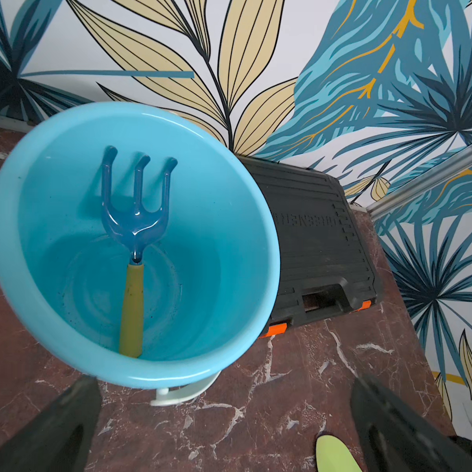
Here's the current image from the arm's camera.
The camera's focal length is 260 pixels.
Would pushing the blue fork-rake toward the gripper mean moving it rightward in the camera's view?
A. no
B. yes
B
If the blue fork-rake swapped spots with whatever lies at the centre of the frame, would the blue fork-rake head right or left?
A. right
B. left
A
